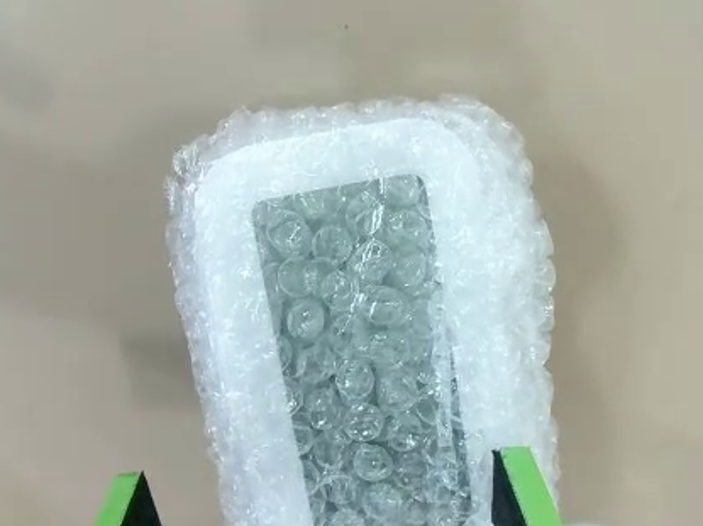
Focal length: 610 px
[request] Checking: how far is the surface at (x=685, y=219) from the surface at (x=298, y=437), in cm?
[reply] Approximately 14.7 cm.
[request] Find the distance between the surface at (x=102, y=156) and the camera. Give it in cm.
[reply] Approximately 19.2 cm.
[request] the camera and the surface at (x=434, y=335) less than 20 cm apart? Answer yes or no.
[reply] Yes.
